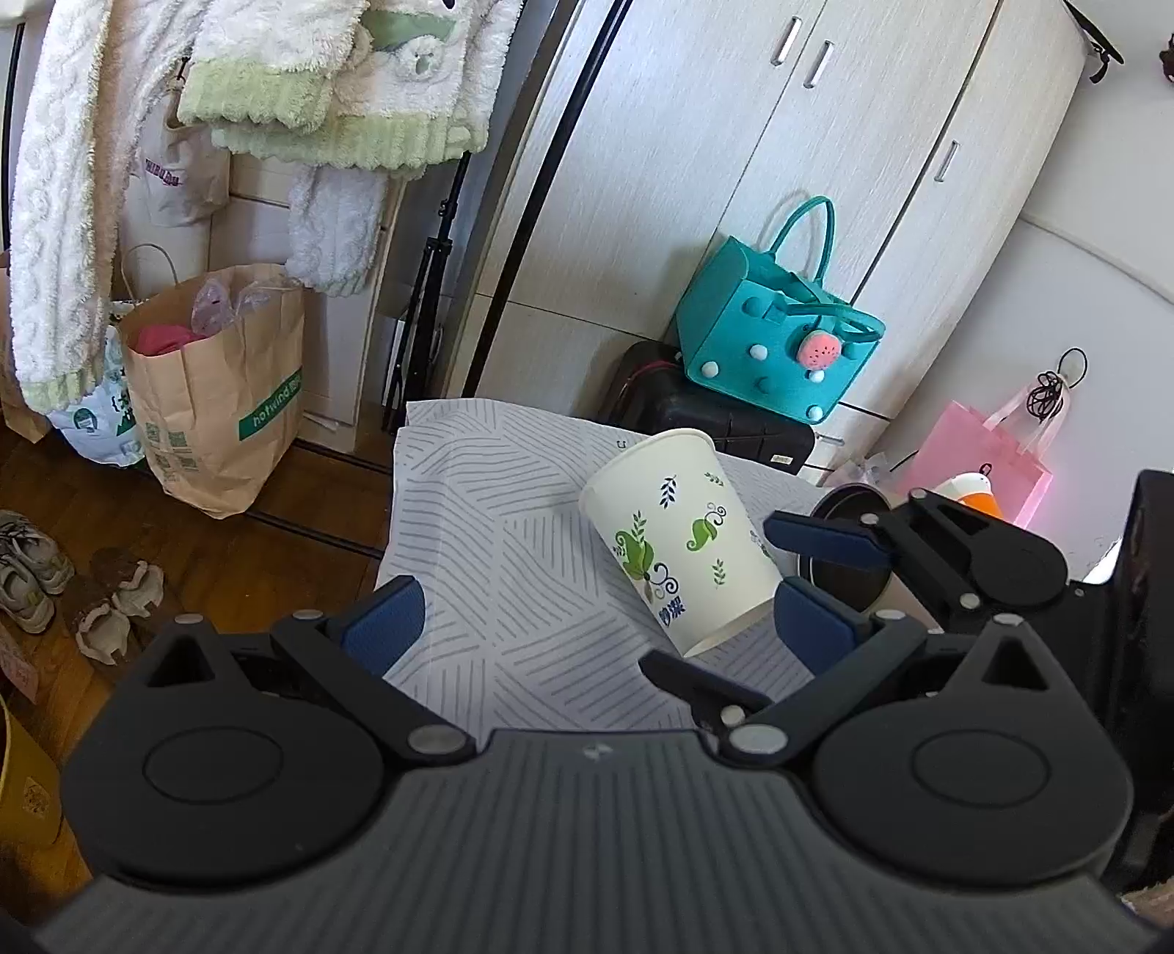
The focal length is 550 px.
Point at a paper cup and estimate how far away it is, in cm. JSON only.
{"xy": [666, 511], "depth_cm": 20.7}
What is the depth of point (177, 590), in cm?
72.0
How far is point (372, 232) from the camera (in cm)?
75.6
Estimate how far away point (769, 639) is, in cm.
24.3
